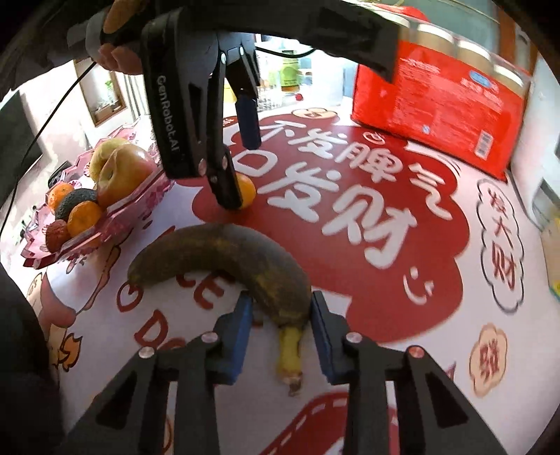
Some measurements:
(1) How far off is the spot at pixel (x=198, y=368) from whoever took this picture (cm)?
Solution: It's about 6.0 cm away.
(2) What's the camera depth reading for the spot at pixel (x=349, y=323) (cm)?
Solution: About 12.0 cm from the camera.
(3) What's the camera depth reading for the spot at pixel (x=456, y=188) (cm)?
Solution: Estimated at 19.1 cm.
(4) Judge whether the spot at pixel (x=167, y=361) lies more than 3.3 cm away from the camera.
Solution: yes
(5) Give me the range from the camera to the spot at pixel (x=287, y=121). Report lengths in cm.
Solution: I'd estimate 30.6 cm.
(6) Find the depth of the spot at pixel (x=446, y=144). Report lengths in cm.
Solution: The camera is 22.1 cm from the spot at pixel (x=446, y=144).
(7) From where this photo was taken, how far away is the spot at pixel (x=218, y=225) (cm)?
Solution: The depth is 13.7 cm.
